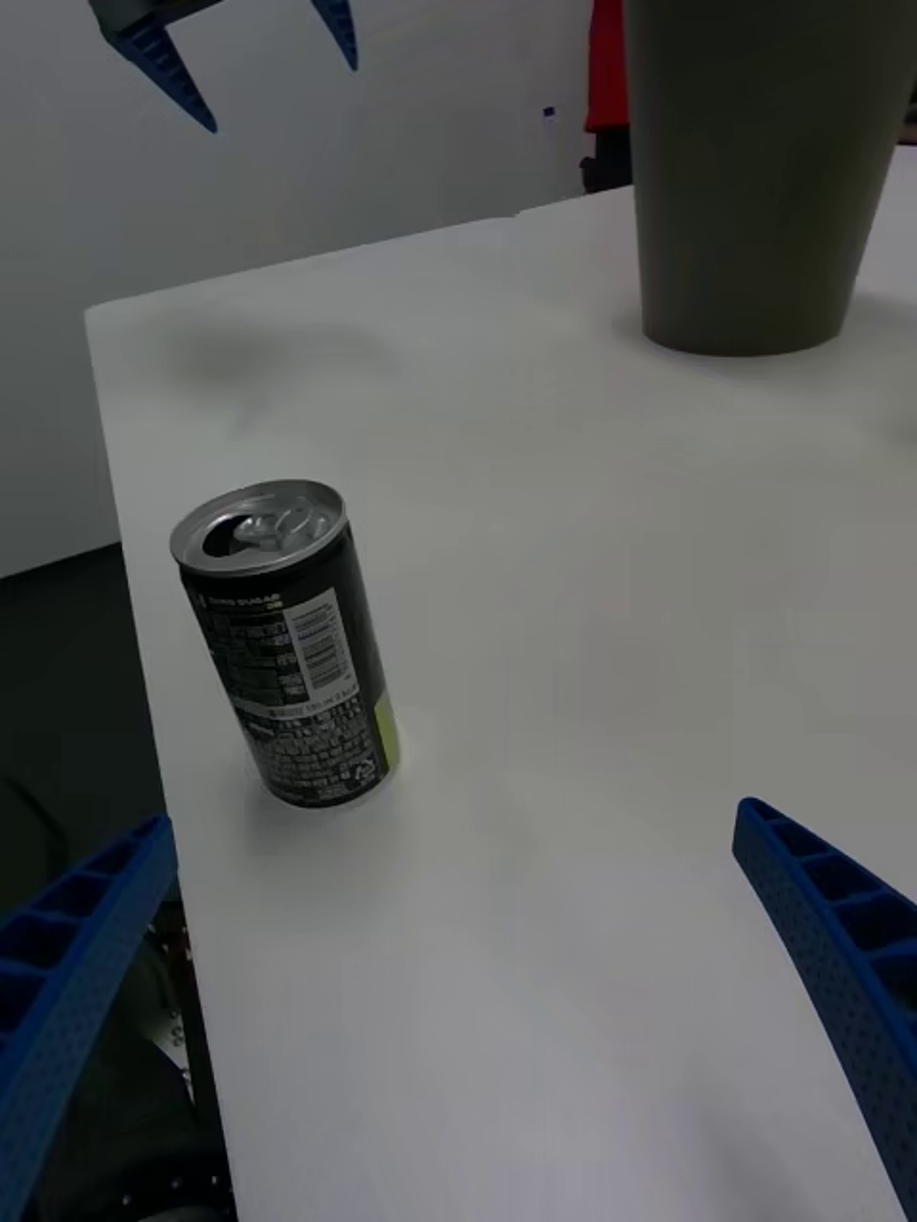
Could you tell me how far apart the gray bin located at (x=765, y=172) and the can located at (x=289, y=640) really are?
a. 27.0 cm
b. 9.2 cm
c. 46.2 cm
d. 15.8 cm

c.

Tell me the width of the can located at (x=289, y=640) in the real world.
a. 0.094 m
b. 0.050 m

b.

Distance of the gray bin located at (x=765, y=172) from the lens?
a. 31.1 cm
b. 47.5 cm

b.

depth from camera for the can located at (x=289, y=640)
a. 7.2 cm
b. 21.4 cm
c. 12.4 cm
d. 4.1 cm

b.

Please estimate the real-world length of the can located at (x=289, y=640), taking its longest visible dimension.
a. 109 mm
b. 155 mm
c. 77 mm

a.

